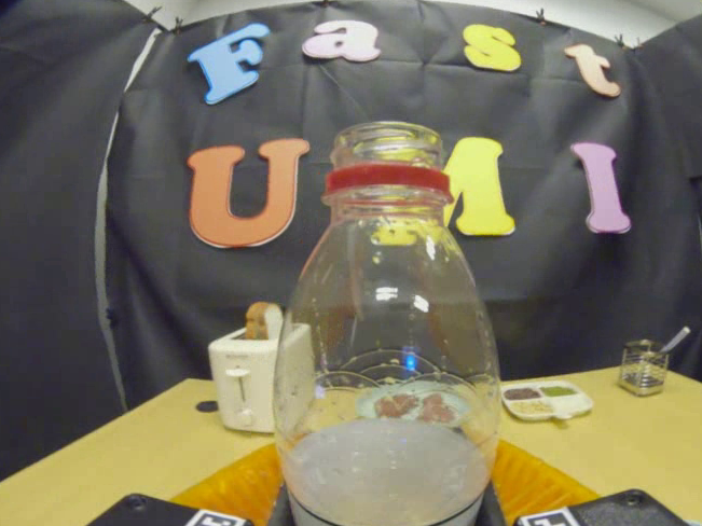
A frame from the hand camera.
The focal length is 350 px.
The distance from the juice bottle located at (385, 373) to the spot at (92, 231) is 0.953 m.
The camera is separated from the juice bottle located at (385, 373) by 0.070 m.
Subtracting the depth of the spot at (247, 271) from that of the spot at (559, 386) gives -0.225 m.
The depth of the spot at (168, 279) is 0.778 m.
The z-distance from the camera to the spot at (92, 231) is 0.728 m.
